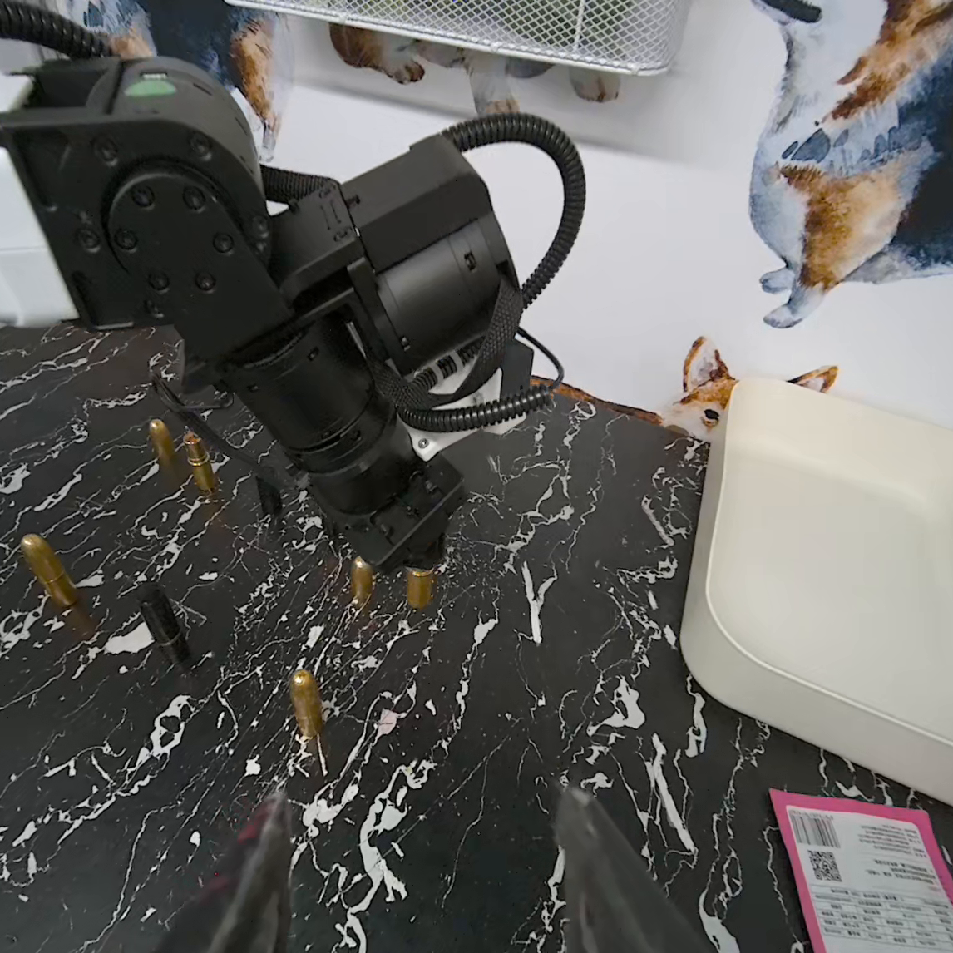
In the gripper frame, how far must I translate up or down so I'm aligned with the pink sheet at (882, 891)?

28.3 centimetres down

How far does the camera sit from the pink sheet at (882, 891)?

36.1 centimetres

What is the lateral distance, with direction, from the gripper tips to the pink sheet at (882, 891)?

29.2 centimetres to the right

